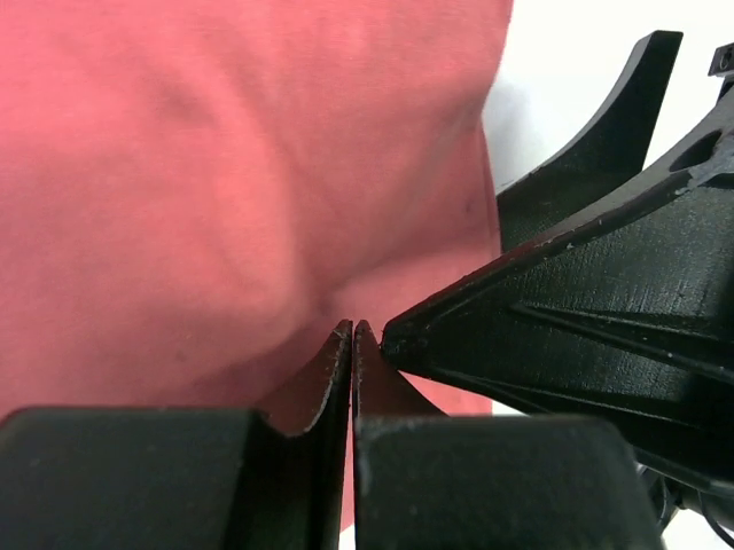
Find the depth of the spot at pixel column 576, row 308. Approximately 9.6 cm
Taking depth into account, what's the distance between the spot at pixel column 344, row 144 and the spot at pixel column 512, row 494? Approximately 11.9 cm
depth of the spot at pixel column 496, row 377 Approximately 10.6 cm
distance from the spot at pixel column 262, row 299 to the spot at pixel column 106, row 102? Approximately 6.1 cm
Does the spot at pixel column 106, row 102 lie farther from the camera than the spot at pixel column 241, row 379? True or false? False
